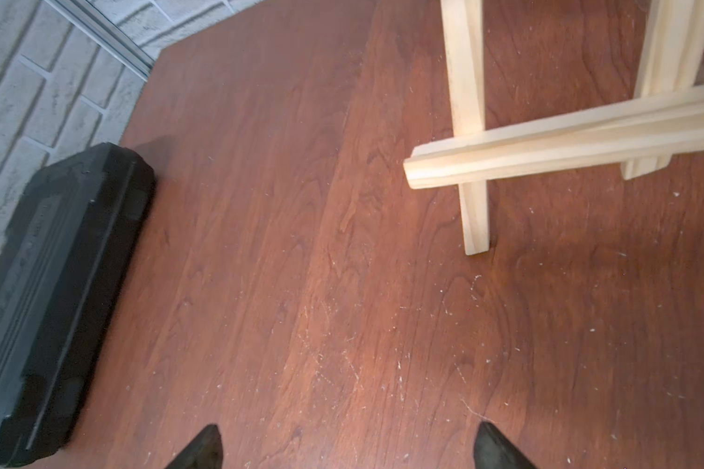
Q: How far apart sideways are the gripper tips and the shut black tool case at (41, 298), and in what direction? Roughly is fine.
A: left 14 inches
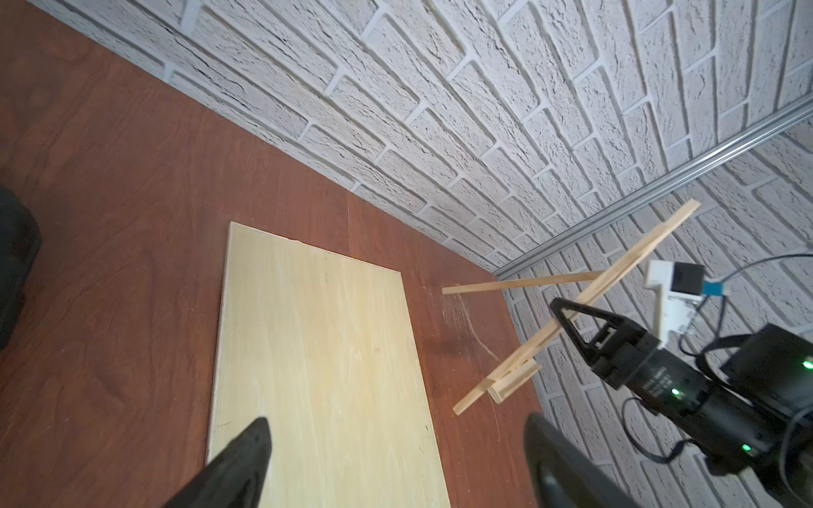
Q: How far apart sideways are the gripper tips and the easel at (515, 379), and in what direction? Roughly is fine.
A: right 7 inches
